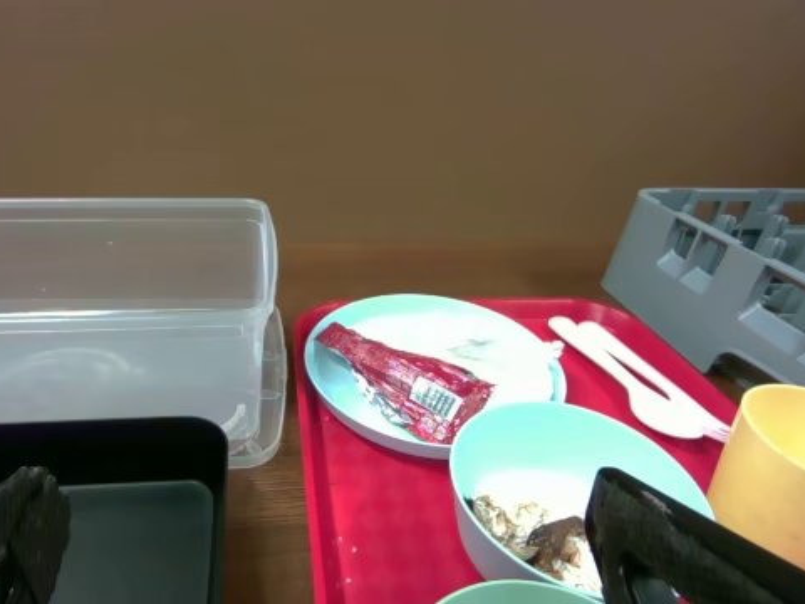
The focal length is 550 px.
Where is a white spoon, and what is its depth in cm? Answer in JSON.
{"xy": [656, 411], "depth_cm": 37.0}
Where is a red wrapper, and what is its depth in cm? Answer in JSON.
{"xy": [433, 395], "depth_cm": 35.0}
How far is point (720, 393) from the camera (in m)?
0.385
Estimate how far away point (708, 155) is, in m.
0.646
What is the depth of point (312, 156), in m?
0.589
